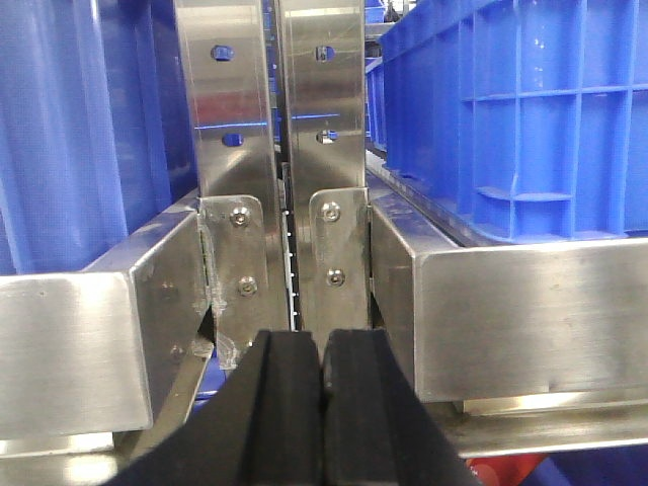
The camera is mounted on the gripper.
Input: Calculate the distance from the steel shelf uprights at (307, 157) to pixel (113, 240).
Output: ~125 millimetres
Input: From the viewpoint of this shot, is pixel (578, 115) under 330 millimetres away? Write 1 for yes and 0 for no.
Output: 1
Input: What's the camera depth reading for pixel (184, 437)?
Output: ~74 millimetres
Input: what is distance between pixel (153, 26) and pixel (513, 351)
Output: ~284 millimetres
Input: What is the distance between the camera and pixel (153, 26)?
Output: ~326 millimetres
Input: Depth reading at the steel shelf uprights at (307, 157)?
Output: ~317 millimetres
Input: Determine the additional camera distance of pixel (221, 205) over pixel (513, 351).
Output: ~97 millimetres
